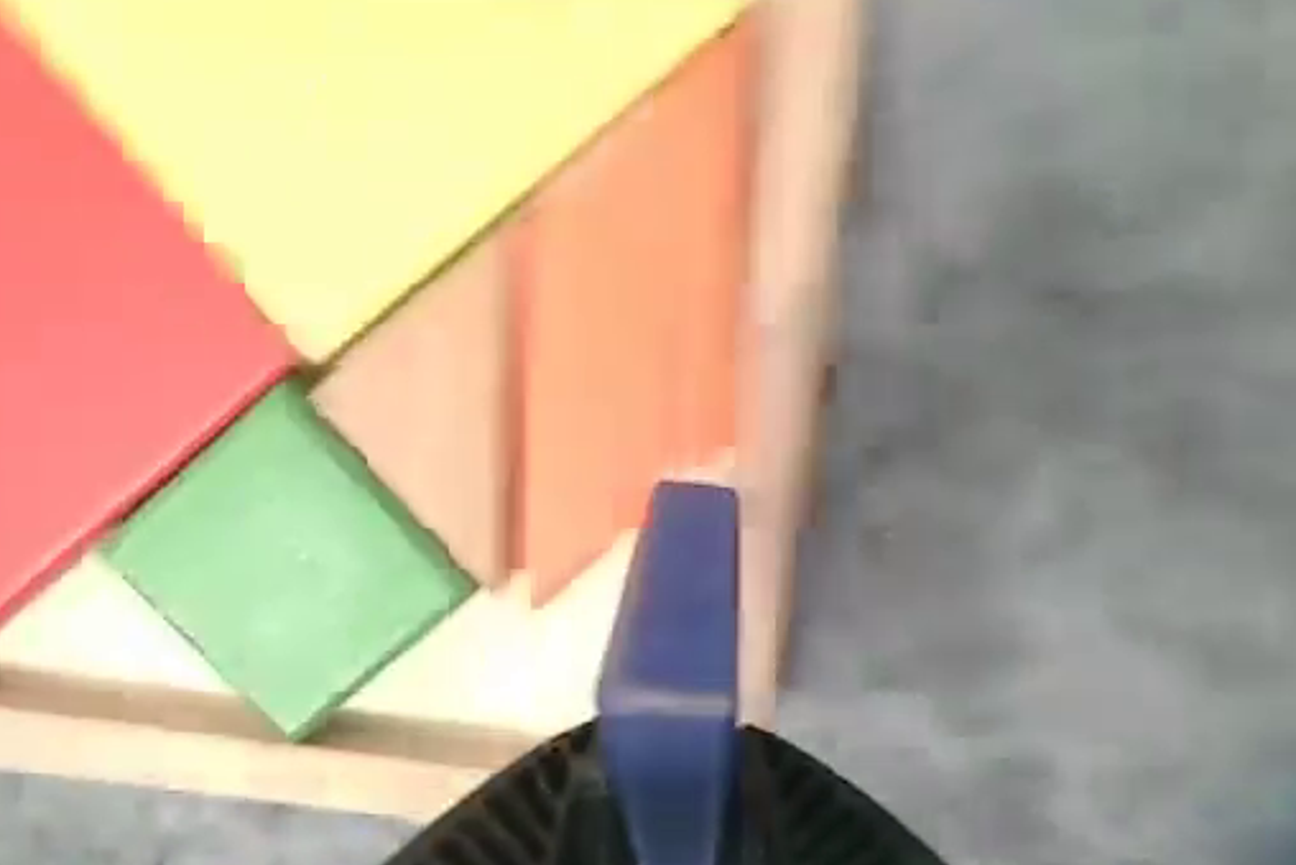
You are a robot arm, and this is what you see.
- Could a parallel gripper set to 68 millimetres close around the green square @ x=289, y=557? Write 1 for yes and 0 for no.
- 1
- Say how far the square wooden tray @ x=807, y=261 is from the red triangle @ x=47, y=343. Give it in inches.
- 3.7 inches
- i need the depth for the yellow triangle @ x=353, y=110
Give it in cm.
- 13.7 centimetres
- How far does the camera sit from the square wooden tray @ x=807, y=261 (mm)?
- 142 millimetres
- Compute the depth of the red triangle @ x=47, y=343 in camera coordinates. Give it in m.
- 0.144 metres
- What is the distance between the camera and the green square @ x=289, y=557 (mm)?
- 151 millimetres
